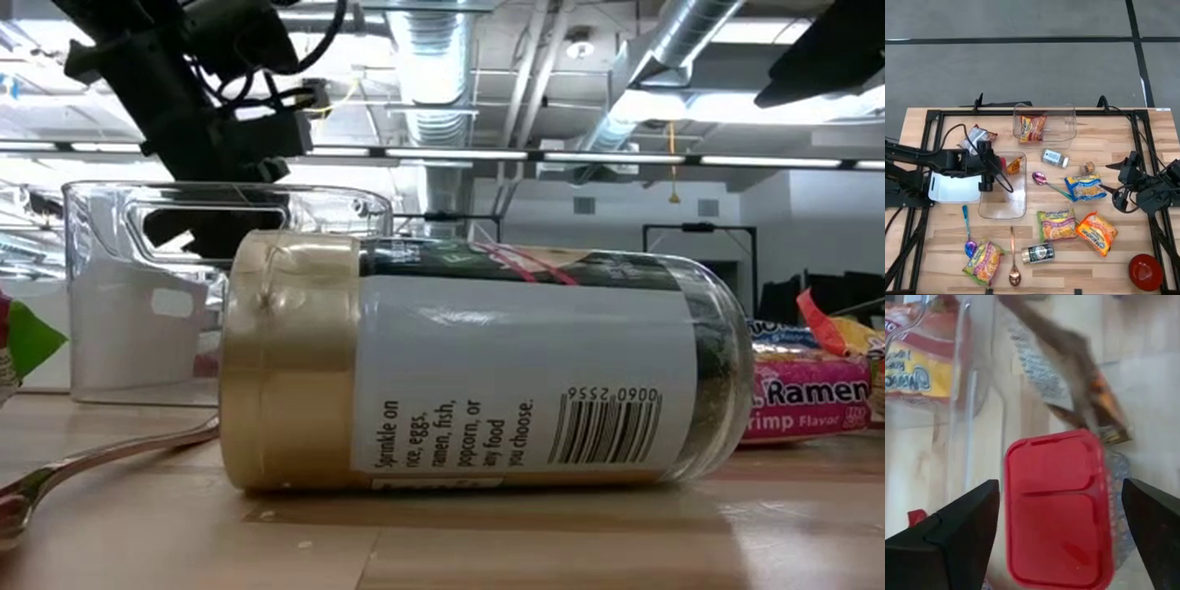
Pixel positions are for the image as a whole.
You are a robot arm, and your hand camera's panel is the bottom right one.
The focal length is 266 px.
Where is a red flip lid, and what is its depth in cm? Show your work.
Pixel: (1057, 510)
Edge pixels: (1005, 512), (1109, 509)
Span in the image = √((1109 - 1005)² + (512 - 509)²) = 104 px
Real span ≈ 4.5 cm
Distance = focal length · real span / span in the image = 266 · 4.5 / 104 = 11.5 cm
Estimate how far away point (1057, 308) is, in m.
0.230
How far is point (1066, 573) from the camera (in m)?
0.102
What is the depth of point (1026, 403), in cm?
23.0
